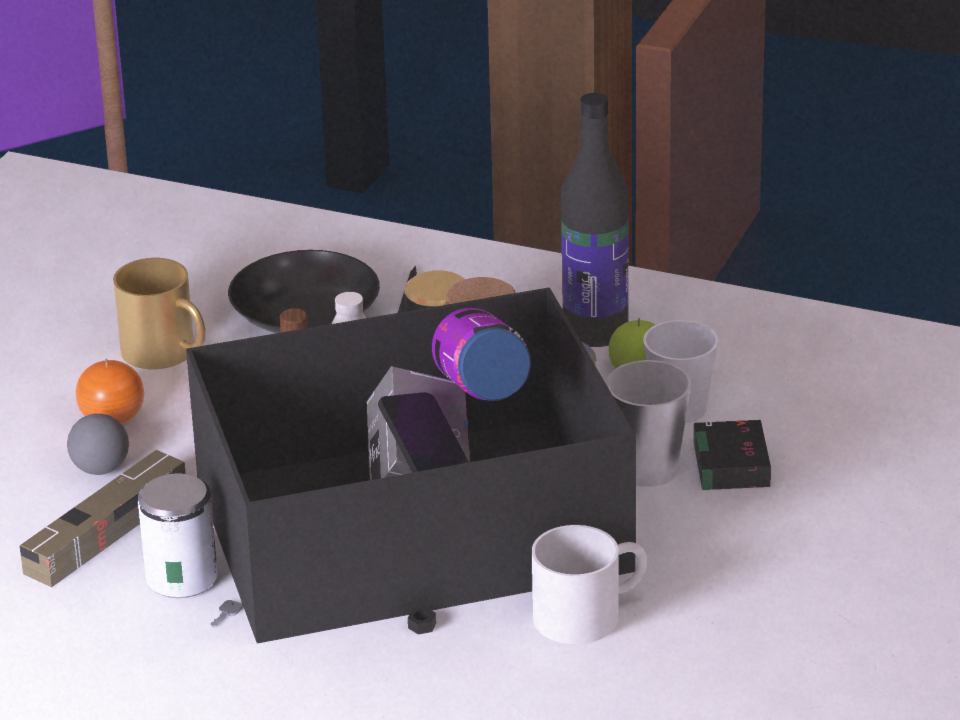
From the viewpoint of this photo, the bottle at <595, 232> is 11.7 feet away.
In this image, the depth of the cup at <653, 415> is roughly 11.0 feet.
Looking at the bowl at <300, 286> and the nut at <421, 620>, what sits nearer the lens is the nut.
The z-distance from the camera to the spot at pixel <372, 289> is 12.2 feet.
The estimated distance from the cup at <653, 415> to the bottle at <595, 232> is 1.0 feet.
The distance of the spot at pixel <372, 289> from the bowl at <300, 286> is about 0.3 feet.
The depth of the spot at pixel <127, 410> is 11.5 feet.
